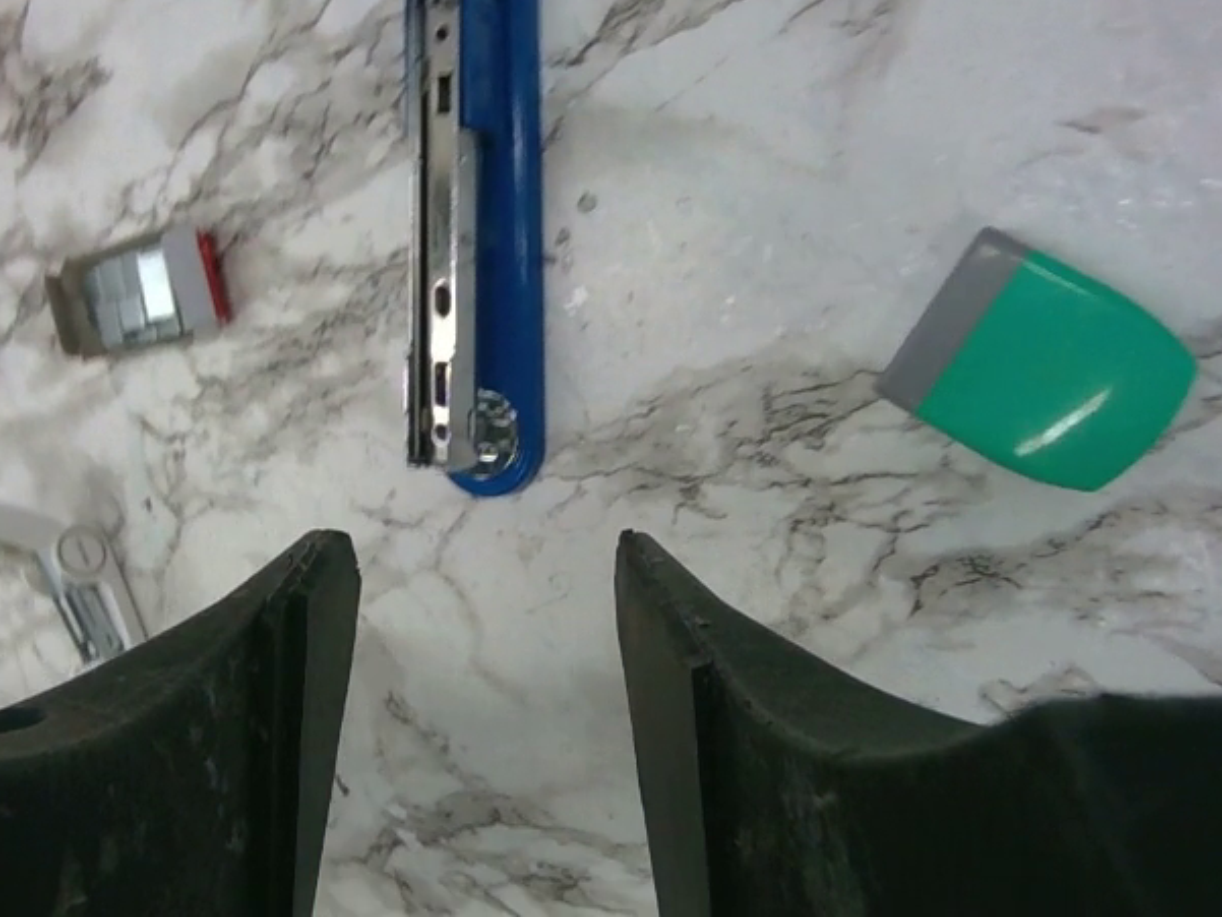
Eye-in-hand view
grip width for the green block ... 5.2 cm
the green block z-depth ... 18.3 cm
